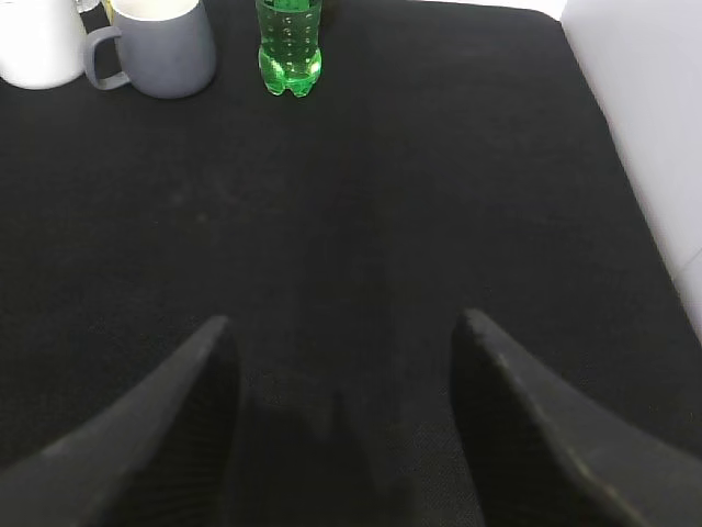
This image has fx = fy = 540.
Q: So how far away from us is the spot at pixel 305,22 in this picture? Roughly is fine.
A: 45 centimeters
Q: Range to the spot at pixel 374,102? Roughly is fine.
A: 53 centimeters
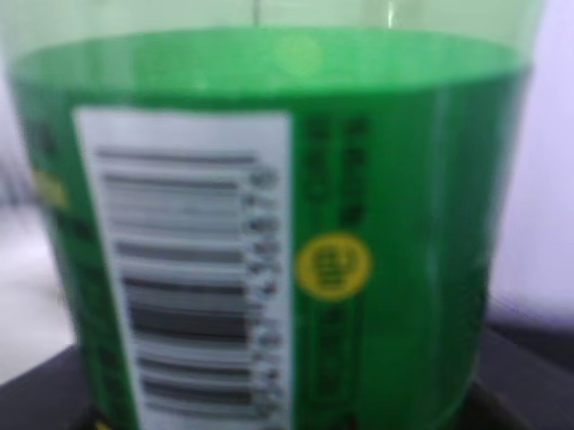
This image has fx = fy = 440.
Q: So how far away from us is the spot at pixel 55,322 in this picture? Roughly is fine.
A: 26 centimeters
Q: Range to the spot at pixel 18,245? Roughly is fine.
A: 34 centimeters
